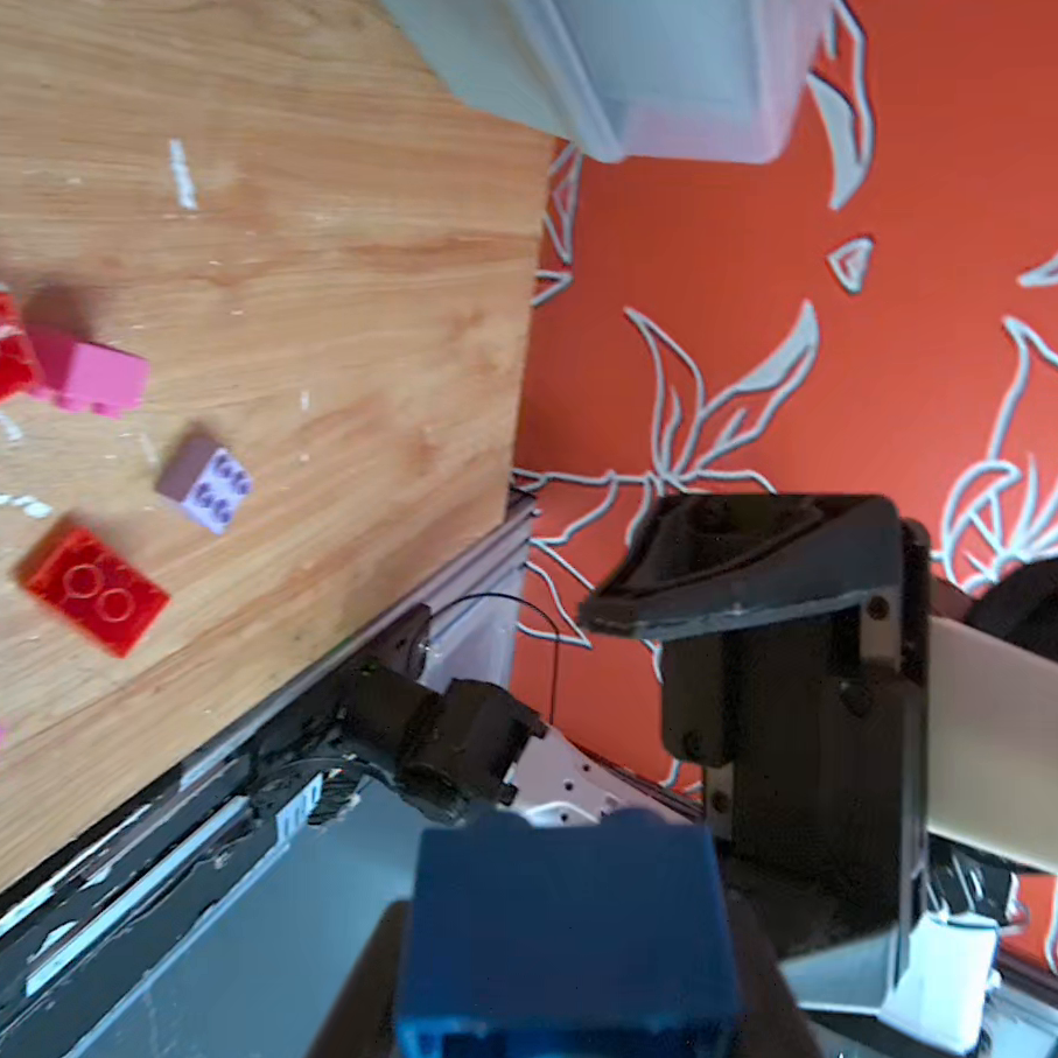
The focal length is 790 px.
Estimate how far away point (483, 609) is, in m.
0.794
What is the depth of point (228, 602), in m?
0.442
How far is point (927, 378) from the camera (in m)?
0.668
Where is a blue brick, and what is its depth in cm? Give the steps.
Position in the image: (494, 1016)
Edge pixels: (397, 997), (738, 990)
Size in the image = √((738 - 397)² + (997 - 990)²) = 341 px
Real size ≈ 3.2 cm
Depth = focal length · real size / size in the image = 790 · 3.2 / 341 = 7.4 cm
